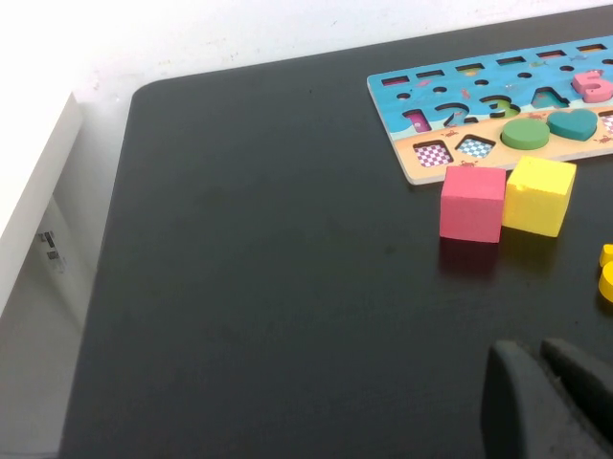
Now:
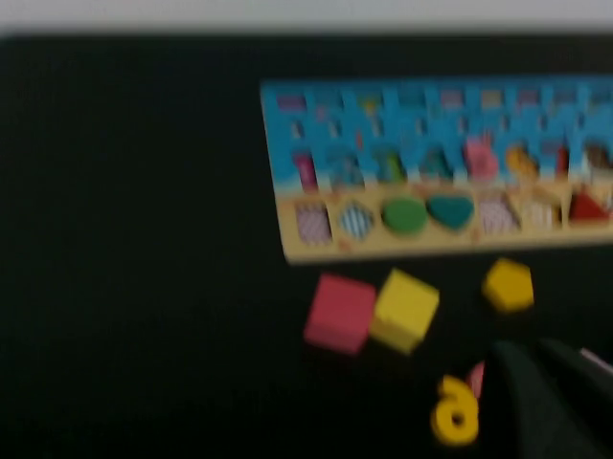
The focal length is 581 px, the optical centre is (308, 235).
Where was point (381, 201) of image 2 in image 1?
[497, 128]
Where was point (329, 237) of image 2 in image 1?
[450, 160]
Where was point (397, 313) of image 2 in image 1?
[532, 180]
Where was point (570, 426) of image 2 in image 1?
on the gripper
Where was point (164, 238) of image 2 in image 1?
[293, 179]
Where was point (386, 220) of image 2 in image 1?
[506, 138]
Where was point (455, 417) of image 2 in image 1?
out of view
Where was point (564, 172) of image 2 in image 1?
out of view
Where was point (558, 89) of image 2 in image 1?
out of view
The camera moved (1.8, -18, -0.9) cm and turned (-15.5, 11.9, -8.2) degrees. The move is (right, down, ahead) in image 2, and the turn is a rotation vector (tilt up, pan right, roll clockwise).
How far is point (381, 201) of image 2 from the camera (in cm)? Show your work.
Match in image 1: (497, 128)
Lens distortion: small
Without the rotation = (497, 128) rotated by (15.5, -11.9, 8.2) degrees = (405, -16)
Disparity in y = -16 − 201 = -217 px
Pixels from centre = -16 − 235 = -251 px
Depth = (focal length × move down − pixels from centre × move ahead) / disparity = (581 × (-18) − (-251) × (-0.9)) / (-217) = (-10458 − 225.9) / (-217) = -10683.9 / (-217) = 49.2 cm
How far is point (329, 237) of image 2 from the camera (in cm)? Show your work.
Match in image 1: (450, 160)
Lens distortion: small
Without the rotation = (450, 160) rotated by (15.5, -11.9, 8.2) degrees = (353, 9)
Disparity in y = 9 − 237 = -228 px
Pixels from centre = 9 − 235 = -226 px
Depth = (focal length × move down − pixels from centre × move ahead) / disparity = (581 × (-18) − (-226) × (-0.9)) / (-228) = (-10458 − 203.4) / (-228) = -10661.4 / (-228) = 46.8 cm
